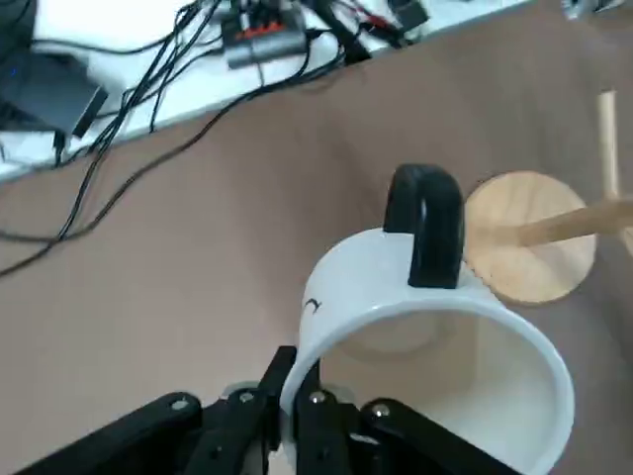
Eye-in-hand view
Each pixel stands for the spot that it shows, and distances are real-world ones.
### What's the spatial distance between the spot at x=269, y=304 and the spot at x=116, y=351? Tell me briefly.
Estimated: 17.4 centimeters.

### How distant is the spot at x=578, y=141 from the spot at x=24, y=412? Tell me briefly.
roughly 69.0 centimeters

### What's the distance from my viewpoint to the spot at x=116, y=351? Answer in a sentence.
Its depth is about 41.4 centimeters.

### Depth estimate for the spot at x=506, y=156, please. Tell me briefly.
Somewhere near 44.7 centimeters.

